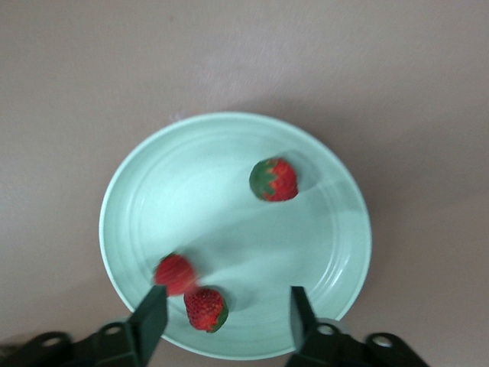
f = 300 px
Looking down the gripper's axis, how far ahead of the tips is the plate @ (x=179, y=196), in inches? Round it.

3 in

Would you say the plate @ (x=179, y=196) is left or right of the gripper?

left

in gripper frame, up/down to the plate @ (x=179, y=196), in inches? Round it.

up by 2 in

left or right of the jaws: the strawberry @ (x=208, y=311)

left

